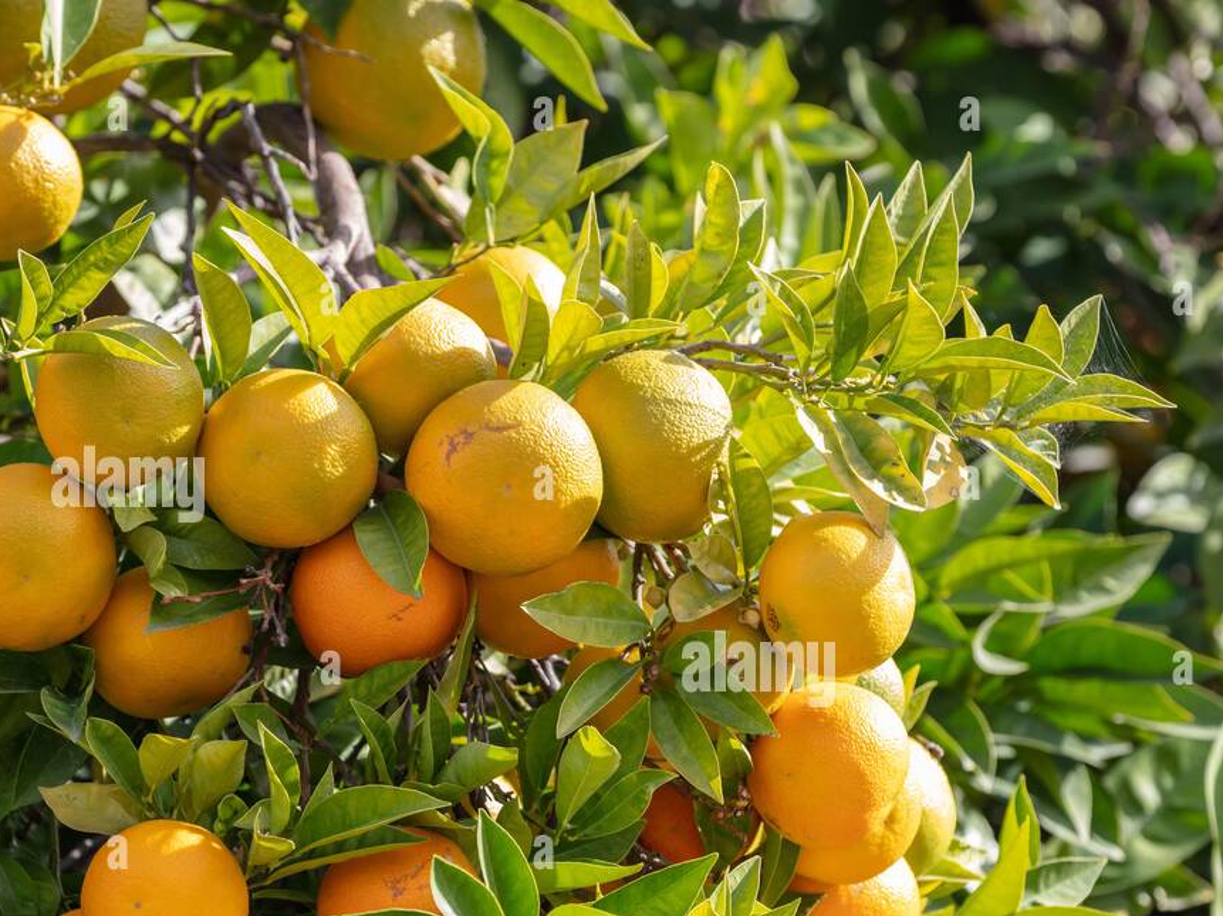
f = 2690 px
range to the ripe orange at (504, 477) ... 104.2 centimeters
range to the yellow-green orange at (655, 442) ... 107.4 centimeters
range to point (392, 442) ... 109.7 centimeters
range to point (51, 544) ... 105.9 centimeters
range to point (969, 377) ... 111.2 centimeters
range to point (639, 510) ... 109.0 centimeters
